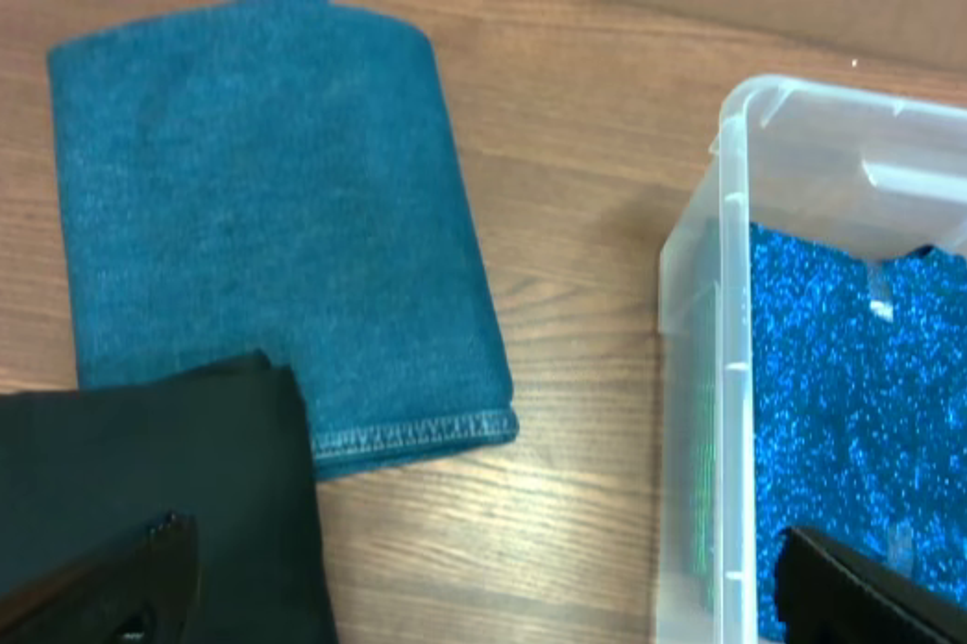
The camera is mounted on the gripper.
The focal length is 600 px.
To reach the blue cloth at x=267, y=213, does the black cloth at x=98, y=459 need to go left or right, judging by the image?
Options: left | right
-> right
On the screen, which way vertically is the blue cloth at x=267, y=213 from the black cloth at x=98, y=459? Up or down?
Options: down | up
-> up
